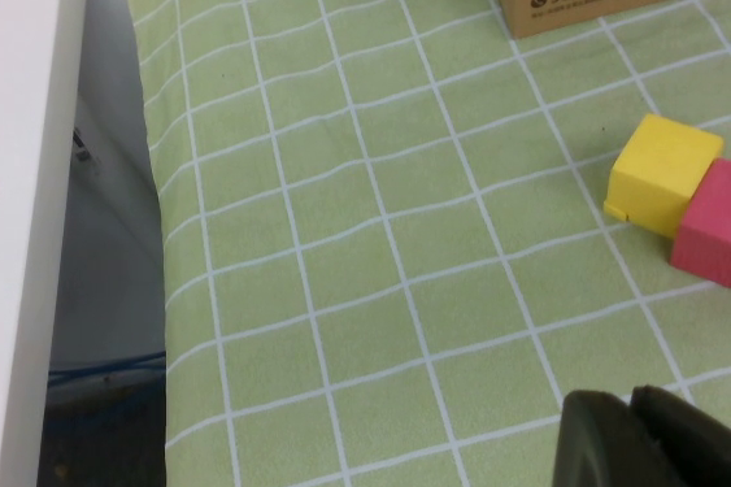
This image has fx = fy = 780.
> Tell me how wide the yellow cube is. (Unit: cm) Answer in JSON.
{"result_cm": 3.4}
